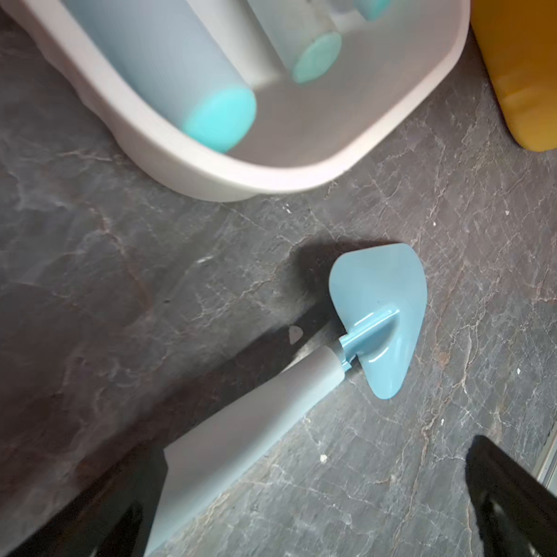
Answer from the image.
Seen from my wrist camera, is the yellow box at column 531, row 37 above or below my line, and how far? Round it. Around 13 cm up, I think.
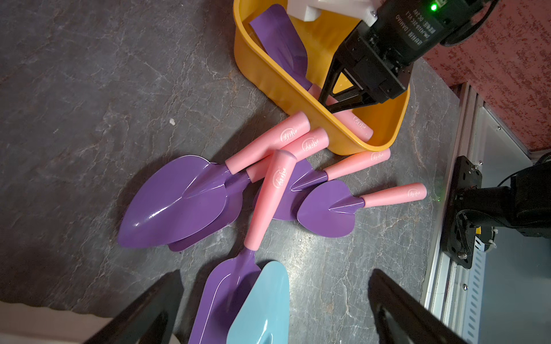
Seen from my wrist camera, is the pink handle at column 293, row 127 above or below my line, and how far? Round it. Around 3 cm up, I think.
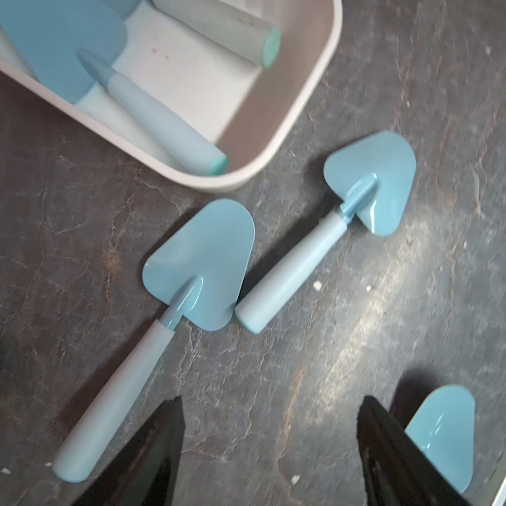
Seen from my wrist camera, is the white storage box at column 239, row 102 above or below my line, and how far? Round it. Around 8 cm up, I think.
